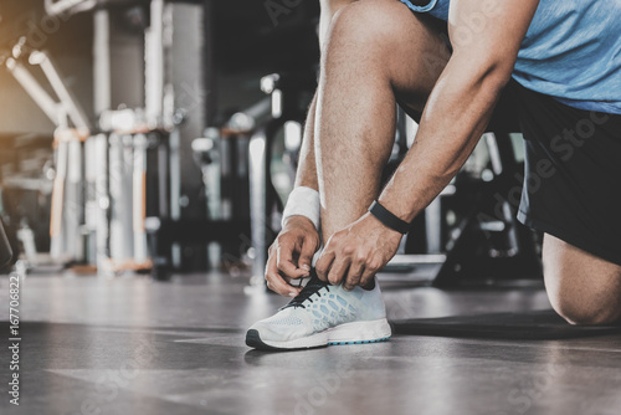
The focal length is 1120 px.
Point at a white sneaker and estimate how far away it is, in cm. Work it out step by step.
Position in the image: (323, 319)
Edge pixels: (246, 333), (385, 308)
Size in the image = √((385 − 246)² + (333 − 308)²) = 141 px
True size ≈ 27.8 cm
Depth = focal length × true size / size in the image = 1120 × 27.8 / 141 = 220.8 cm
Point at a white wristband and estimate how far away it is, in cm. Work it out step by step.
Position in the image: (303, 205)
Edge pixels: (285, 208), (318, 205)
Size in the image = √((318 − 285)² + (208 − 205)²) = 33 px
True size ≈ 7.0 cm
Depth = focal length × true size / size in the image = 1120 × 7.0 / 33 = 237.6 cm
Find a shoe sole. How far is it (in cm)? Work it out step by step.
Position in the image: (328, 337)
Edge pixels: (247, 344), (390, 331)
Size in the image = √((390 − 247)² + (344 − 331)²) = 144 px
True size ≈ 28.7 cm
Depth = focal length × true size / size in the image = 1120 × 28.7 / 144 = 223.2 cm
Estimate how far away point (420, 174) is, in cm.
207.3
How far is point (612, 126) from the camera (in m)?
2.514
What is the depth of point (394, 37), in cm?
233.2
